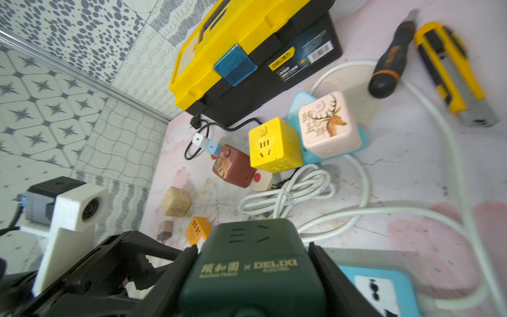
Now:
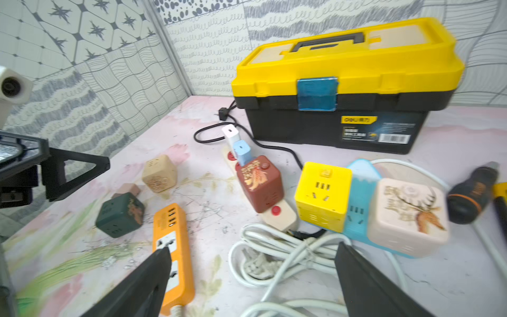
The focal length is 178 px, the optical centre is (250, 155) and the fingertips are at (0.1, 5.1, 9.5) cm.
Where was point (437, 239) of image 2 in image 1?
[344, 135]
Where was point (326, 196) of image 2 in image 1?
[269, 150]
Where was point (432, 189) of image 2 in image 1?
[333, 95]
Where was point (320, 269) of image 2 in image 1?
[301, 200]
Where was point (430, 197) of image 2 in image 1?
[333, 102]
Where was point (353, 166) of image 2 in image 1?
[294, 104]
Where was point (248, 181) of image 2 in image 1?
[221, 172]
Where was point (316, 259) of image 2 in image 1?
[294, 195]
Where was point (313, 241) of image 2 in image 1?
[288, 183]
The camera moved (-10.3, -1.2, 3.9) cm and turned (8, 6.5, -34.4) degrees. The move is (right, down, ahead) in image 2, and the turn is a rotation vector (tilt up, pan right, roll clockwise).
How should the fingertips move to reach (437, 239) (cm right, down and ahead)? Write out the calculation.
In image 1: (344, 135)
Lens distortion: small
With the camera's turn undone = (344, 135) rotated by (-8, -6.5, 34.4) degrees = (310, 208)
Shift in x = 310 - 437 = -127 px
Pixels from centre = 310 - 250 = 60 px
Depth = (focal length × move right - pixels from centre × move ahead) / shift = (178 × (-10.3) - 60 × 3.9) / (-127) = (-1833.4 - 234) / (-127) = -2067.4 / (-127) = 16.3 cm
Right of the camera ≈ 17.2 cm
Down from the camera ≈ 7.2 cm
Offset = (right, down, depth) - fingertips = (17.2, 7.2, 16.3) - (0.1, 5.1, 9.5) = (17.1, 2.1, 6.8) cm
Between the fingers? no
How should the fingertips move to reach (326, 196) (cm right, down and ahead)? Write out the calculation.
In image 1: (269, 150)
Lens distortion: small
With the camera's turn undone = (269, 150) rotated by (-8, -6.5, 34.4) degrees = (242, 179)
Shift in x = 242 - 326 = -84 px
Pixels from centre = 242 - 250 = -8 px
Depth = (focal length × move right - pixels from centre × move ahead) / shift = (178 × (-10.3) - (-8) × 3.9) / (-84) = (-1833.4 - (-31.2)) / (-84) = -1802.2 / (-84) = 21.5 cm
Right of the camera ≈ 9.2 cm
Down from the camera ≈ 4.6 cm
Offset = (right, down, depth) - fingertips = (9.2, 4.6, 21.5) - (0.1, 5.1, 9.5) = (9.1, -0.5, 12.0) cm
Between the fingers? no
